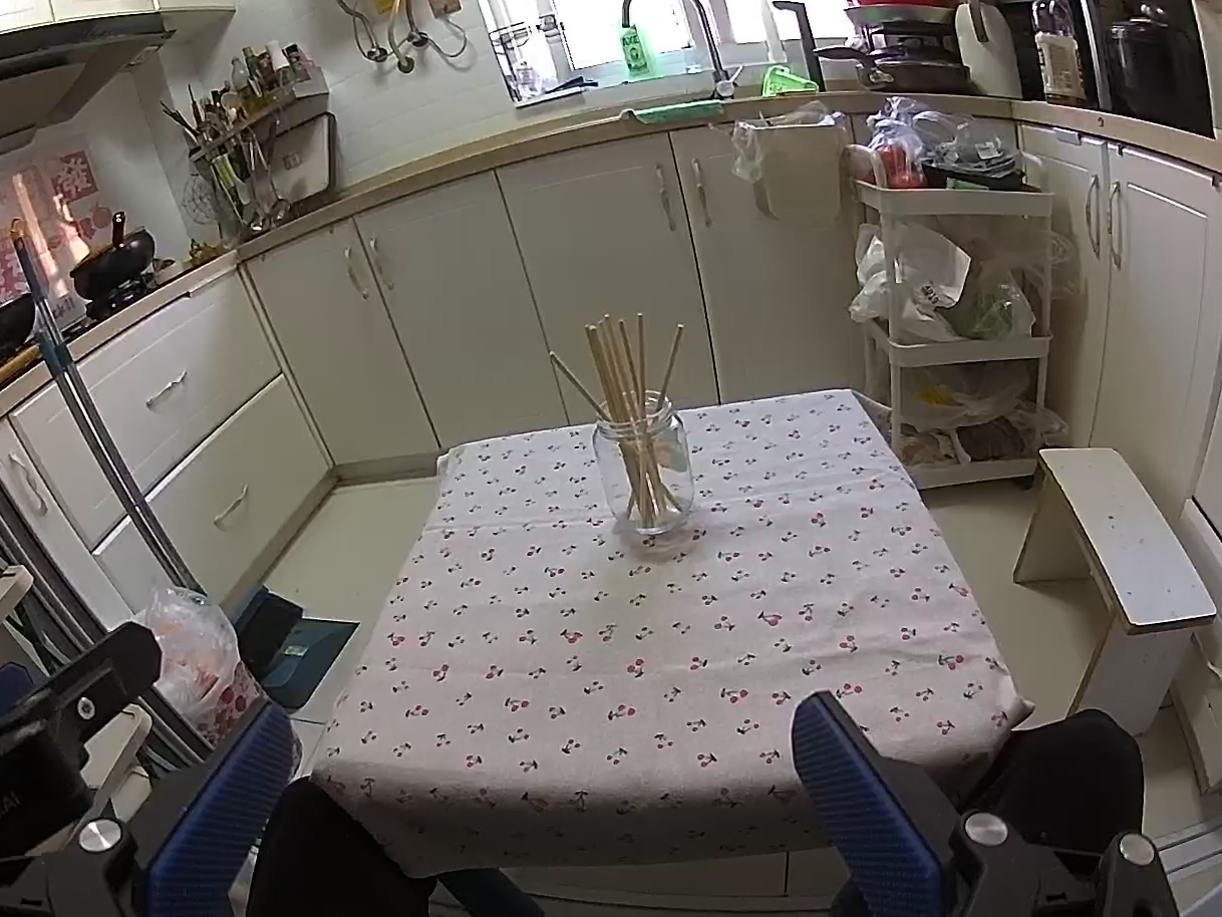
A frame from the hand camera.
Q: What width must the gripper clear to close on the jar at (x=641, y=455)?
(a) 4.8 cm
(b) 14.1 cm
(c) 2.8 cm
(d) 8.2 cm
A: (d)
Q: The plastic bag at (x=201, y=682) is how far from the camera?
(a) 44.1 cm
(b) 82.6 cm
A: (b)
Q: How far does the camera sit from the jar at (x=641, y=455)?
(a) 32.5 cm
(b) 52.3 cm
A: (b)
